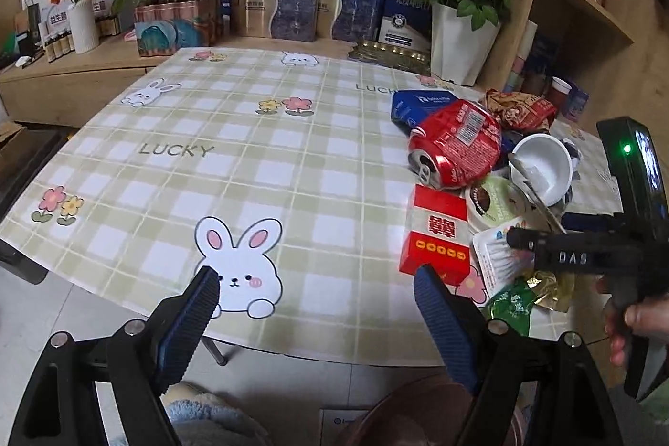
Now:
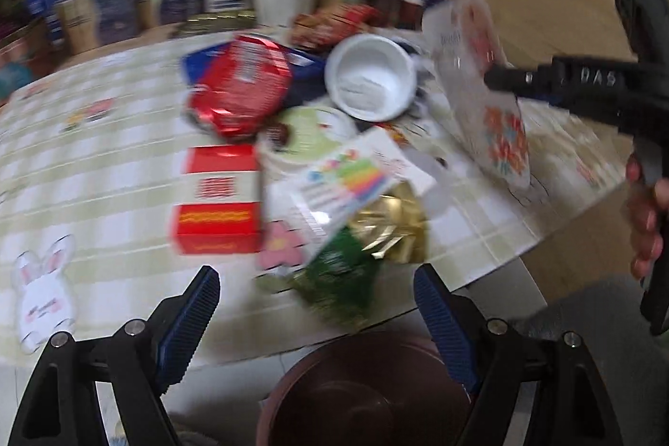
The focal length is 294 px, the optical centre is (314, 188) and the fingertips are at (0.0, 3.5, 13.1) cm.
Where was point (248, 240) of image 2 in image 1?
[458, 276]
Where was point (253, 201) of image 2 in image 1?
[467, 246]
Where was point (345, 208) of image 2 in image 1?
[513, 267]
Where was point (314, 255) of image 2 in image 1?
[492, 297]
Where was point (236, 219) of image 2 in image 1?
[455, 257]
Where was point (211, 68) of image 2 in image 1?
[432, 117]
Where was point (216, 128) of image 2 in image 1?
[435, 174]
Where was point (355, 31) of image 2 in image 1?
[539, 124]
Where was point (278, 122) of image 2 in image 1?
[480, 186]
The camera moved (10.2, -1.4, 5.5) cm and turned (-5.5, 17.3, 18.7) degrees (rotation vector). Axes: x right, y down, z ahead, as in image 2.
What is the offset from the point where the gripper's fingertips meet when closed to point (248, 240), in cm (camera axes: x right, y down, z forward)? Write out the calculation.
In image 1: (458, 276)
Lens distortion: too large to triangulate
Depth by eye ≈ 18.0 cm
Right of the camera ≈ -4.2 cm
Down from the camera ≈ 3.3 cm
From the fingertips = (right, down, depth) - fingertips = (-4.2, 3.3, 18.0) - (0.0, 3.5, 13.1) = (-4.2, -0.2, 4.9) cm
If I closed now, would that point be between the fingertips? no
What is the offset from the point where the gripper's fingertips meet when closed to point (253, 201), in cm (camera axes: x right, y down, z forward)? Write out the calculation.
In image 1: (467, 246)
Lens distortion: too large to triangulate
Depth by eye ≈ 18.9 cm
Right of the camera = (x - centre x) · depth / focal length = (253 - 314) · 18.9 / 294 = -3.9 cm
Down from the camera = (y - centre y) · depth / focal length = (201 - 188) · 18.9 / 294 = 0.8 cm
From the fingertips = (right, down, depth) - fingertips = (-3.9, 0.8, 18.9) - (0.0, 3.5, 13.1) = (-3.9, -2.7, 5.8) cm
If I closed now, would that point be between the fingertips? no
